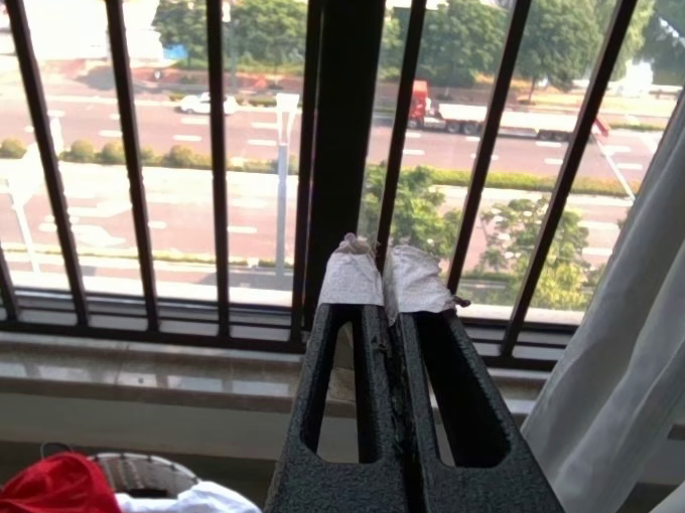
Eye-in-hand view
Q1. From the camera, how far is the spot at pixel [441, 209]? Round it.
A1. 42 in

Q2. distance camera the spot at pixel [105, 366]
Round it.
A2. 46 in

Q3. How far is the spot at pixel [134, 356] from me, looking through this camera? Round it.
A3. 47 in

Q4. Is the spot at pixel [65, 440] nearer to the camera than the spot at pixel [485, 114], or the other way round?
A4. the spot at pixel [485, 114]

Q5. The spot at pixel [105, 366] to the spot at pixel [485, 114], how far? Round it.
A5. 31 in

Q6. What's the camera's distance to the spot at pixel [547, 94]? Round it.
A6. 37 in

